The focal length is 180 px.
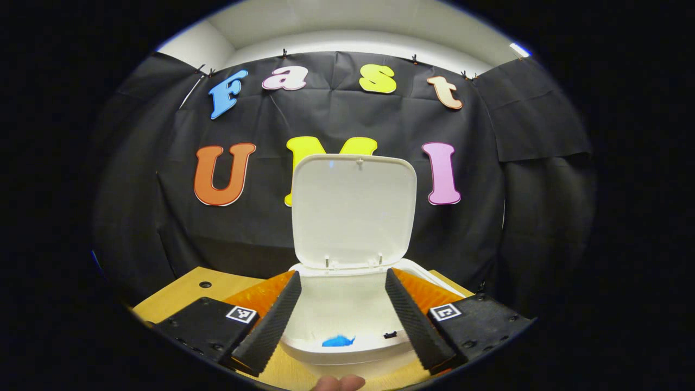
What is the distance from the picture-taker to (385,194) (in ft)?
0.782

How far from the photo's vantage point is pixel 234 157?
0.554 m

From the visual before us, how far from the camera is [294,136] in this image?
58.5 centimetres

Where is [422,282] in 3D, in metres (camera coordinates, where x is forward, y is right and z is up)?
(0.111, 0.059, -0.073)

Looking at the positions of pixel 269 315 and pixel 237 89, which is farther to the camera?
pixel 237 89

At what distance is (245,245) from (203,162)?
428mm

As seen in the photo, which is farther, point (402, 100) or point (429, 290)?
point (402, 100)

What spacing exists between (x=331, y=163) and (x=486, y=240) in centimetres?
81.9

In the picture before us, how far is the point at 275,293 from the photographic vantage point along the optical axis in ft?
0.318

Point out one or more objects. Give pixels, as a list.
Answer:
- white desktop bin (347,355)

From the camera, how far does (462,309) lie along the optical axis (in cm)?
5.7

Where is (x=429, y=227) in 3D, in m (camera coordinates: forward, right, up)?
(0.632, 0.336, -0.125)

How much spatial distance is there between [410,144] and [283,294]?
0.674 metres

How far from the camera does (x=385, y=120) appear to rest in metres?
0.625

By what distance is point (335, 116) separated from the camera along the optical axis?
23.81 inches

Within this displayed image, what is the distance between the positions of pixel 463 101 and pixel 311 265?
103.9cm

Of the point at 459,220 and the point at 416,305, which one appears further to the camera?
the point at 459,220

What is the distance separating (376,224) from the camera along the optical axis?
24.5cm
